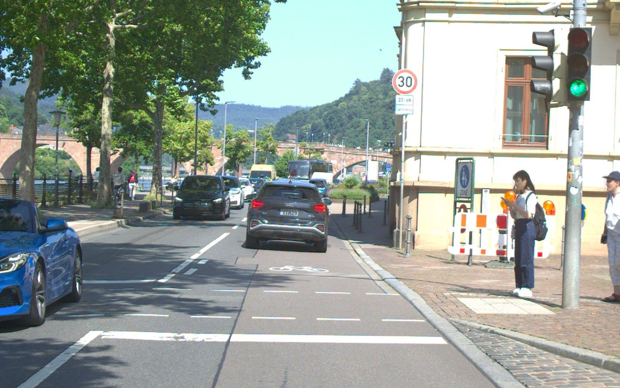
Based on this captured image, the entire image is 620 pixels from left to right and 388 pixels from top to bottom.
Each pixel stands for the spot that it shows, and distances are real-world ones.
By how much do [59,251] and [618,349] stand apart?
19.2ft

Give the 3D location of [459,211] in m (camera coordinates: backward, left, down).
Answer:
(-28.30, -3.46, 0.40)

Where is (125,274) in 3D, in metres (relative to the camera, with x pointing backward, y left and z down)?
(-19.15, 2.89, 1.24)

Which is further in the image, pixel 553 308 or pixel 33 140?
pixel 33 140

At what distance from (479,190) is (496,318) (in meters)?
11.5

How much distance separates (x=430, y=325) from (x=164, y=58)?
4062 centimetres

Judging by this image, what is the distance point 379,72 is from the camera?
2836cm

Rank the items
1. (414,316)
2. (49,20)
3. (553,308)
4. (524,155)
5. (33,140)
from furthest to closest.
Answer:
(33,140) → (49,20) → (524,155) → (553,308) → (414,316)

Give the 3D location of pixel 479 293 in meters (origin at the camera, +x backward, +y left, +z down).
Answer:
(-16.82, -2.33, 1.36)

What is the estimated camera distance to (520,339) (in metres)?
11.4

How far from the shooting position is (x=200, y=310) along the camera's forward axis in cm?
1403

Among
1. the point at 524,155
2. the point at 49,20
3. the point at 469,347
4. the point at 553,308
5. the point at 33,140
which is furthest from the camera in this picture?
the point at 33,140

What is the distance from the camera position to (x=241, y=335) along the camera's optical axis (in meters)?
12.0

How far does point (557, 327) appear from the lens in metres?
12.6

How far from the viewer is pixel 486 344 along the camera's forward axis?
11.4m

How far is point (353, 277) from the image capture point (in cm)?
1959

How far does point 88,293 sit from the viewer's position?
14841 mm

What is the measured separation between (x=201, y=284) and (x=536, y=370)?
8109 mm

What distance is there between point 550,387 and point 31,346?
4.68 m

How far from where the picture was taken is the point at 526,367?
9892 millimetres

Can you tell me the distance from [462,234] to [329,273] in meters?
4.84

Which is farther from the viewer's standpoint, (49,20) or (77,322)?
(49,20)

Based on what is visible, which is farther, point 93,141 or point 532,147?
point 93,141
